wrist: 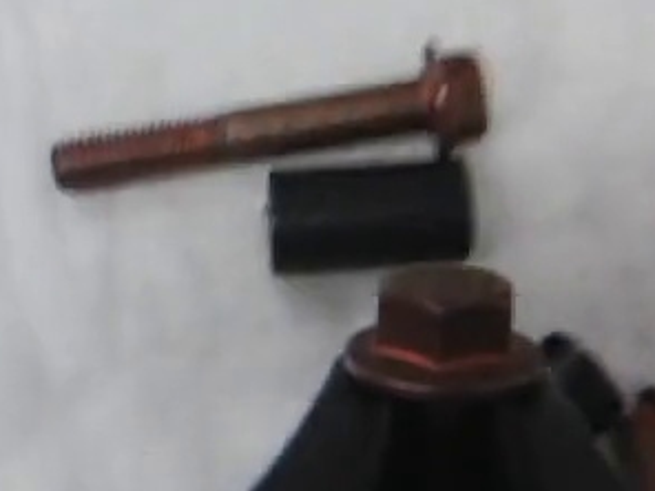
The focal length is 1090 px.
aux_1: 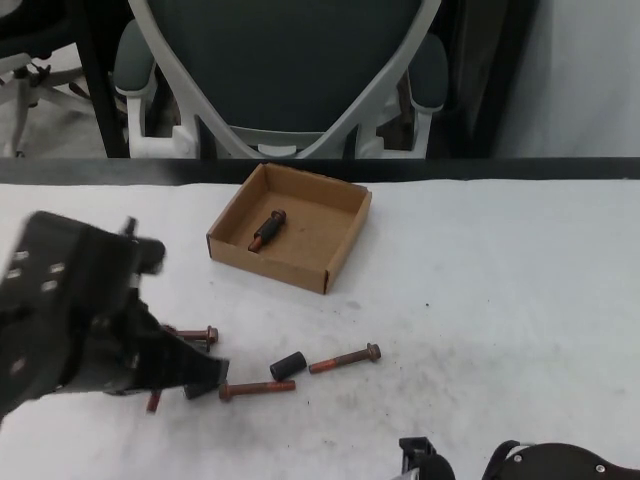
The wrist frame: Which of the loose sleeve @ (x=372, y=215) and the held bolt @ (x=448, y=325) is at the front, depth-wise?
The held bolt
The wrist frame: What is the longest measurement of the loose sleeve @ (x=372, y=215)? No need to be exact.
3 cm
